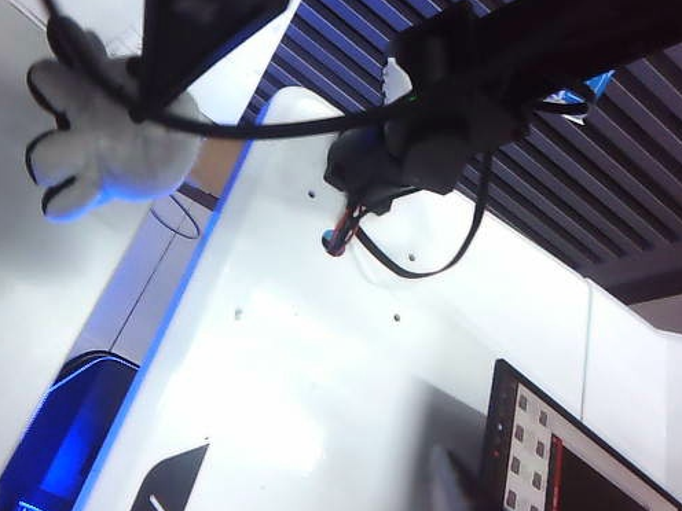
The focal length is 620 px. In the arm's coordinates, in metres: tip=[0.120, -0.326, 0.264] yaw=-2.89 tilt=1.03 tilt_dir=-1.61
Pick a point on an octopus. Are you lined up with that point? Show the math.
Octopus: pixel (101, 144)
Going straight down, the gripper lands at: (16, 489)
Error right in the picture ~ -0.003 m
Error up in the picture ~ 0.128 m
Picture right, in the arm's axes = (cos(yaw), sin(yaw)) = (cos(-2.89), sin(-2.89)) = (-0.969, -0.249)
Picture up, in the arm's axes = (-sin(yaw), cos(yaw)) = (0.249, -0.969)
Move = error right * picture right + error up * picture up = -0.003 * (-0.969, -0.249) + 0.128 * (0.249, -0.969) = (0.035, -0.123) m
Goal = tip + move = (0.120, -0.326) + (0.035, -0.123) = (0.155, -0.449) m
Distance to move = sqrt(0.035**2 + (-0.123)**2) = 0.128 m
Lined up (within 0.02 m)? 0.128 >= 0.02, so no
